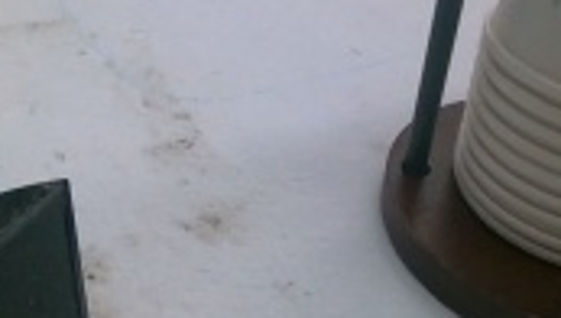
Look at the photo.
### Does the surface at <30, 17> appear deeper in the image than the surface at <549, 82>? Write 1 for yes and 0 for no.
1

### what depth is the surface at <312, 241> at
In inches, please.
7.5 in

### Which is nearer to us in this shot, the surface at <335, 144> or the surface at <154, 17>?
The surface at <335, 144>

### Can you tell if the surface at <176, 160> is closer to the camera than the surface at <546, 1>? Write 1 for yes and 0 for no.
0

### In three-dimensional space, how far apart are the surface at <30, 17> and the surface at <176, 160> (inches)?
4.4 in

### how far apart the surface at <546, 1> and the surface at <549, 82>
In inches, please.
0.7 in

